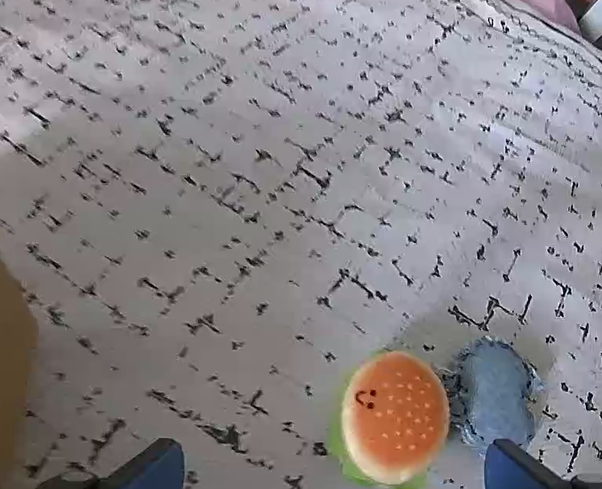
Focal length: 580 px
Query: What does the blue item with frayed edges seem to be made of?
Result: Denim-like fabric
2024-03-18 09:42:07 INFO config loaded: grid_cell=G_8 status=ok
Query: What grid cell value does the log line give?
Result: G_8
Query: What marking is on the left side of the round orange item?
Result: A small smiley face
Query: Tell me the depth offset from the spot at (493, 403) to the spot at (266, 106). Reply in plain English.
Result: 11.5 cm behind.
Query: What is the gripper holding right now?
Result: Nothing
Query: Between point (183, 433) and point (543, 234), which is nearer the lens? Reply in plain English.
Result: Point (183, 433) sits closer.
